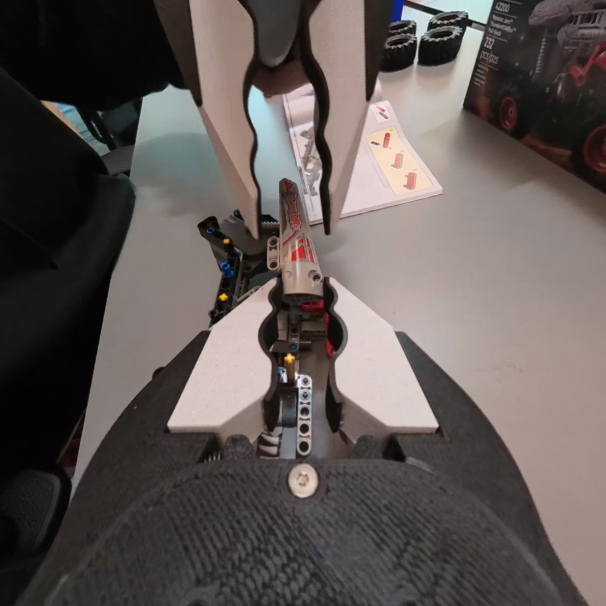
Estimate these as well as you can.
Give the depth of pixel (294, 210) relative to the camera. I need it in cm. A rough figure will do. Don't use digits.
Sixteen centimetres
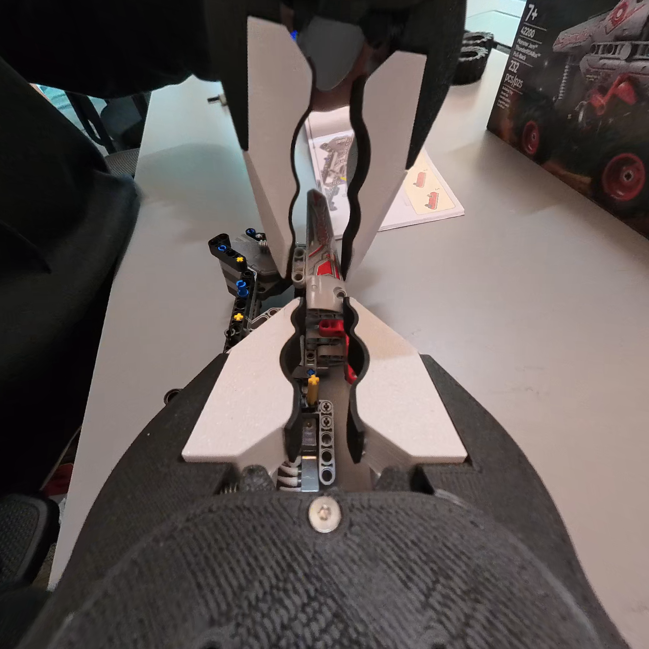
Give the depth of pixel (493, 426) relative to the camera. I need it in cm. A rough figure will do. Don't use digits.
Seven centimetres
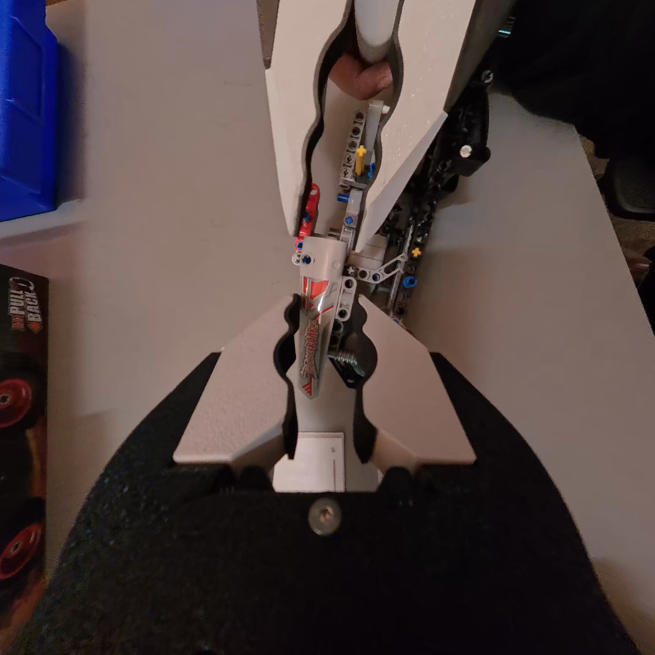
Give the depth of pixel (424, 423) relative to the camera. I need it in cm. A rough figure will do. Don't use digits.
Seven centimetres
